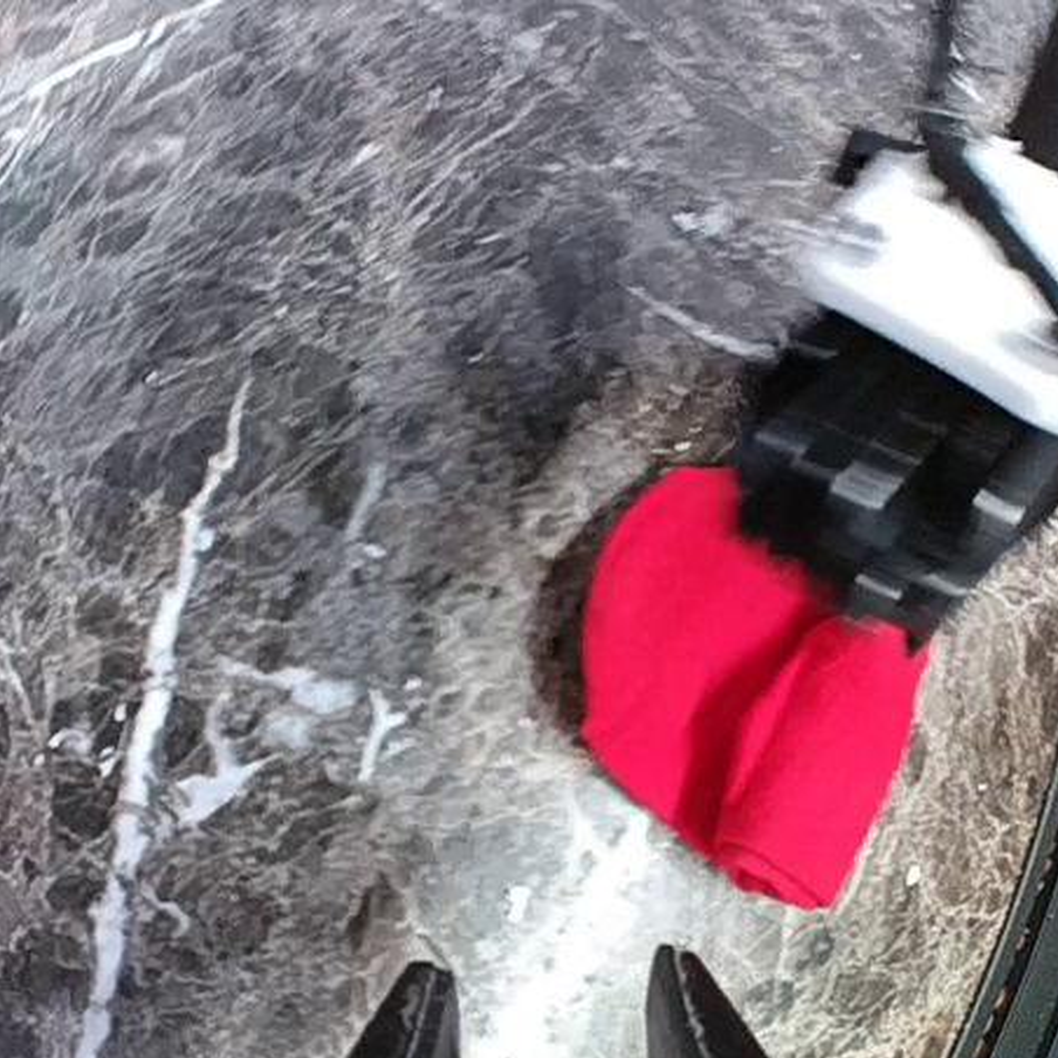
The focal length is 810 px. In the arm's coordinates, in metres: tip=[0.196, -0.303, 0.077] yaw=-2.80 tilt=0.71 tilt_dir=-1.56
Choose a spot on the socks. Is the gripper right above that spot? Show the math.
Socks: at (708, 679)
Spot straight below the gripper: (459, 900)
Offset right in the image ≈ 0.053 m
Offset up in the image ≈ 0.045 m
Image right, in the arm's axes = (cos(yaw), sin(yaw)) = (cos(-2.80), sin(-2.80)) = (-0.942, -0.335)
Image up, in the arm's axes = (-sin(yaw), cos(yaw)) = (0.335, -0.942)
Move = offset right · image right + offset up · image up = 0.053 · (-0.942, -0.335) + 0.045 · (0.335, -0.942) = (-0.035, -0.060) m
Target = tip + move = (0.196, -0.303) + (-0.035, -0.060) = (0.161, -0.363) m
Distance to move = √((-0.035)² + (-0.060)²) = 0.069 m
Lined up (within 0.02 m)? 0.069 ≥ 0.02, so no
